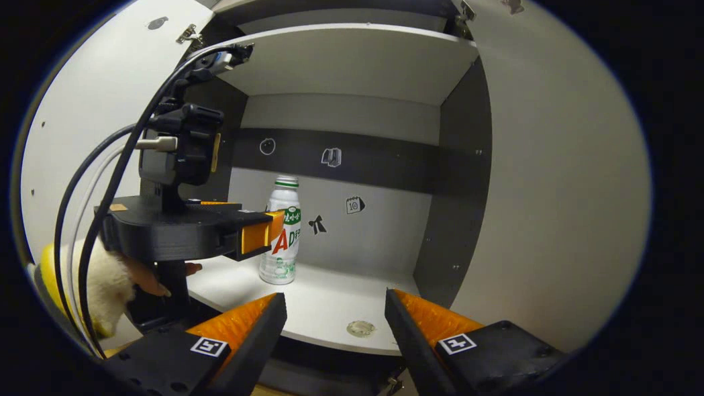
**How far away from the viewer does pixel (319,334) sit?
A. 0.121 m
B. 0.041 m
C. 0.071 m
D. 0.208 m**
D.

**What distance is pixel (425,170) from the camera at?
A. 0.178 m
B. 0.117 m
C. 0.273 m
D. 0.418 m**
D.

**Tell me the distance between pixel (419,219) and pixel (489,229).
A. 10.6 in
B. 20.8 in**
A.

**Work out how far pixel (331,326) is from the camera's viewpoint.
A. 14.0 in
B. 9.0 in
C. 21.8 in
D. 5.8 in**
B.

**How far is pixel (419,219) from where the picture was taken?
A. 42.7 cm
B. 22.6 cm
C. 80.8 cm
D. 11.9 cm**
A.

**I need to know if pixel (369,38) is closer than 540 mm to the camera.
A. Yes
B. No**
A.

